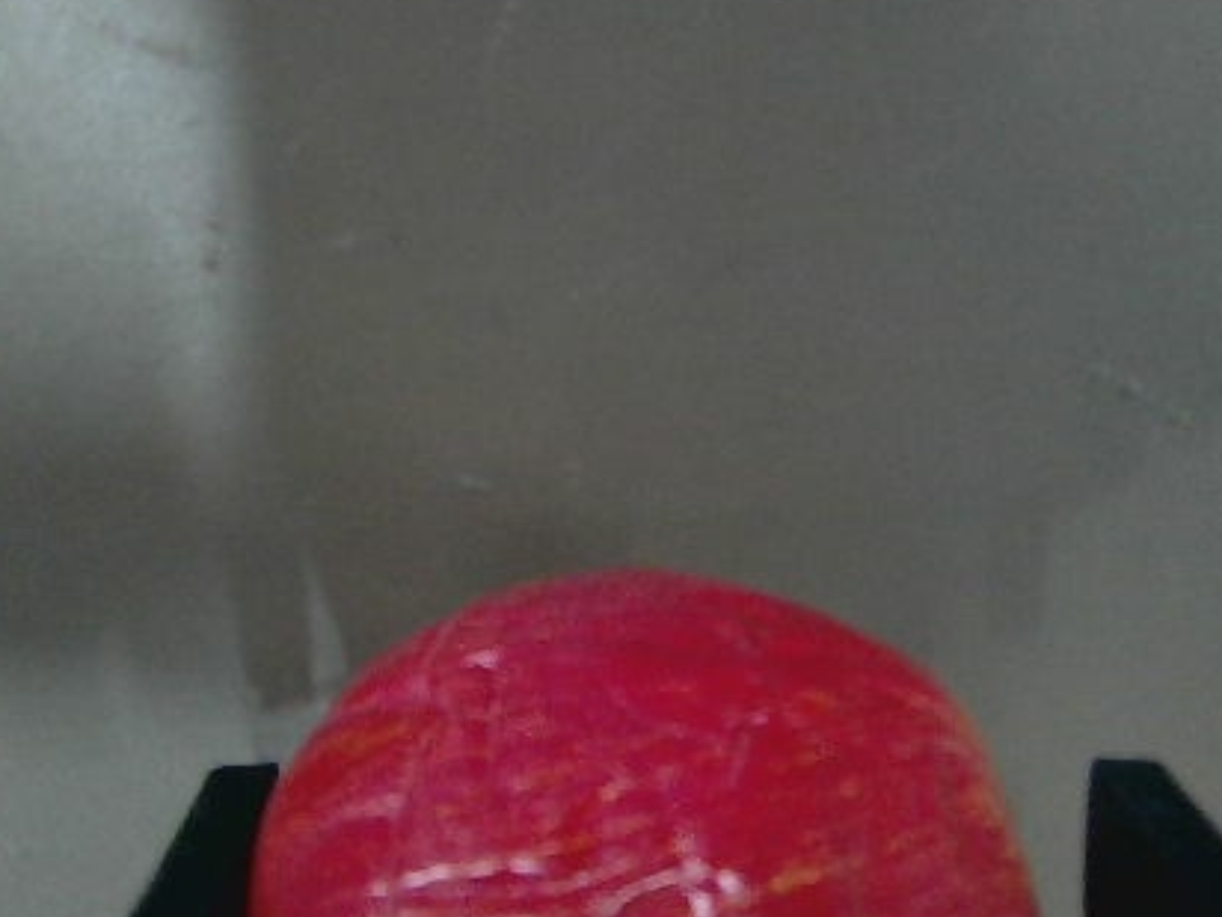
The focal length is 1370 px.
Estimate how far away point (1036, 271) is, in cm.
16.0
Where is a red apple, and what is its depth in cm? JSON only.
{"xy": [627, 784], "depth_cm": 12.8}
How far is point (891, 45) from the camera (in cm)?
14.9
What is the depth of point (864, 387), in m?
0.161
